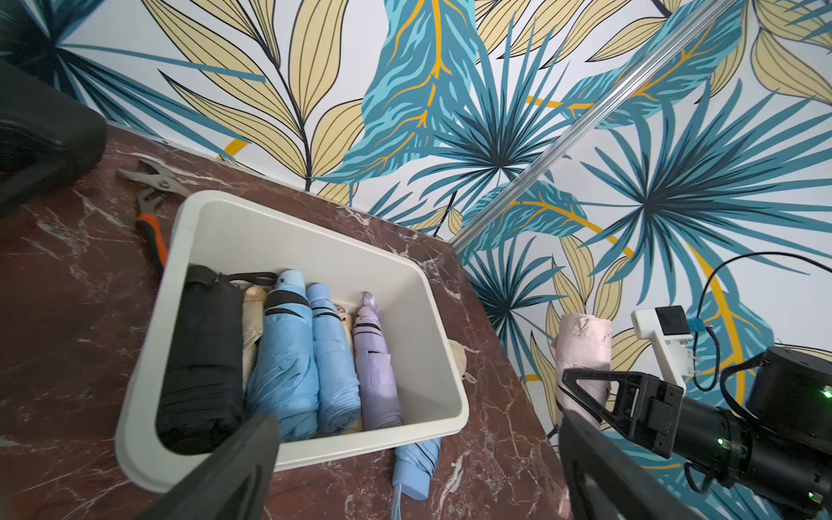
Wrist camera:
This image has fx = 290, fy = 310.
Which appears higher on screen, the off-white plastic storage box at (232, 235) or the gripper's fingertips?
The off-white plastic storage box at (232, 235)
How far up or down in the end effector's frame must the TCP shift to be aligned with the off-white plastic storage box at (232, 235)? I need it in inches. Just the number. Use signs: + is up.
-1.0
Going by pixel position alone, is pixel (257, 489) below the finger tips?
Yes
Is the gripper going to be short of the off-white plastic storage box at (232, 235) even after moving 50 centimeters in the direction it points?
No
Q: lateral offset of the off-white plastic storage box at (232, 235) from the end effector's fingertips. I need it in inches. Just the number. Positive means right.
-7.2
